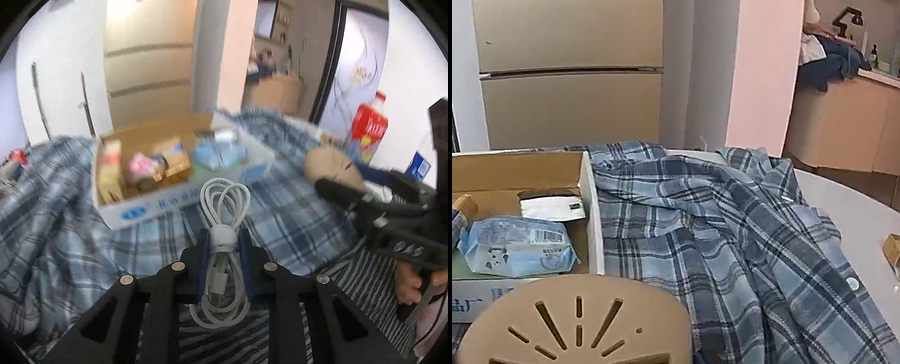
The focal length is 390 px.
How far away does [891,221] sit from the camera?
0.426 meters

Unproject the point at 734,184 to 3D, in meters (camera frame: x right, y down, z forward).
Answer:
(0.050, 0.001, 0.323)

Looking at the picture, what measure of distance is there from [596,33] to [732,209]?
0.825m

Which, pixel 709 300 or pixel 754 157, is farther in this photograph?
pixel 754 157

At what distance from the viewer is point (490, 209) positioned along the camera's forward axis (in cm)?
31.8

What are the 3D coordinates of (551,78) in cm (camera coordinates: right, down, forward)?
(-32.8, -29.8, 100.2)

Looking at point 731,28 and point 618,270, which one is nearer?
point 618,270

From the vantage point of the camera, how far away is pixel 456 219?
9.94 inches

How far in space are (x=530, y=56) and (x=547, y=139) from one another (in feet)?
0.832

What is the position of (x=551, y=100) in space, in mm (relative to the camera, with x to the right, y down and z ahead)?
(-338, -239, 1032)

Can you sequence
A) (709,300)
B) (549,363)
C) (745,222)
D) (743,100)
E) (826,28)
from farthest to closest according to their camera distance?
(826,28) → (743,100) → (745,222) → (709,300) → (549,363)

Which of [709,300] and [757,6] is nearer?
[709,300]

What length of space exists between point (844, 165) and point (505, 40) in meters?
1.297

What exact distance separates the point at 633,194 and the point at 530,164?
10.3 centimetres

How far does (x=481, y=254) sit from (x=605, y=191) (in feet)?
0.546

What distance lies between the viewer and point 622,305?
0.116 meters

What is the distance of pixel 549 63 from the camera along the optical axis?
3.234 feet

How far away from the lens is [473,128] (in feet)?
4.851

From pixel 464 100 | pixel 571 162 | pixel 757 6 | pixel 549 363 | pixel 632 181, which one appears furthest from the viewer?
pixel 464 100

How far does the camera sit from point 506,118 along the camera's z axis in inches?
40.26

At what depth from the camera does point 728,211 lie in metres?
0.324

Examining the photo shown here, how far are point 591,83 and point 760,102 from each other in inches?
22.43

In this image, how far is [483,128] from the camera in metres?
1.488
